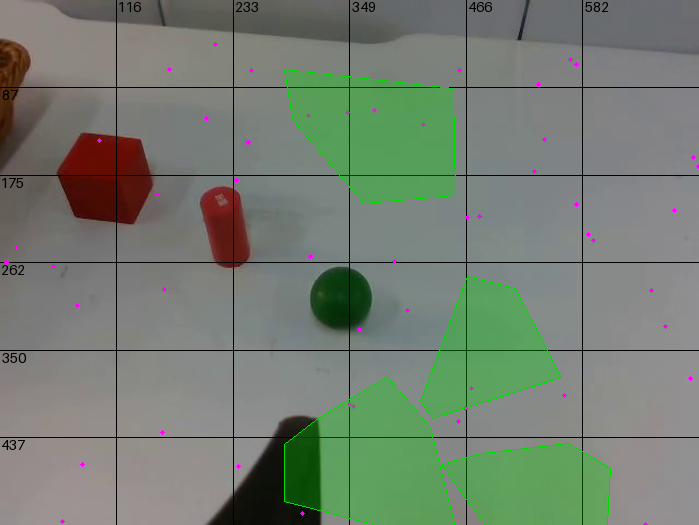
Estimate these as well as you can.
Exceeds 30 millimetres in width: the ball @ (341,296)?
yes

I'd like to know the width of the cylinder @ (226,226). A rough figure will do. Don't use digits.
twenty-eight millimetres

